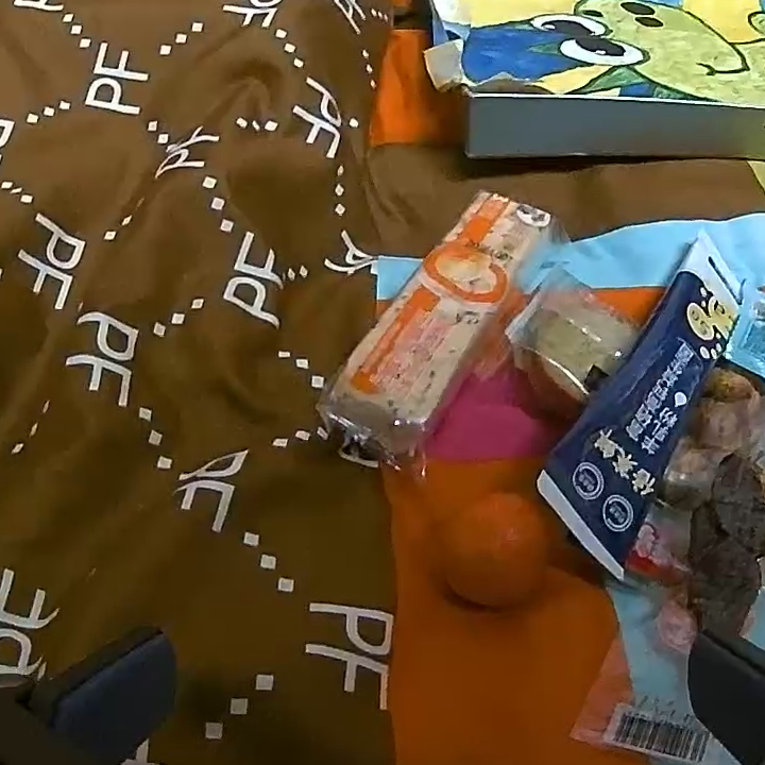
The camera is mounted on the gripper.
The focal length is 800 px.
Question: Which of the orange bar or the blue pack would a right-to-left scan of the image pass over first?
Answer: The blue pack

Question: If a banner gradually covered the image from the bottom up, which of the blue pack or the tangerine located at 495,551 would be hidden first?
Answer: The tangerine

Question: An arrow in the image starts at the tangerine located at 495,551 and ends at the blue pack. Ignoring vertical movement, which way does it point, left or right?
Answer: Right

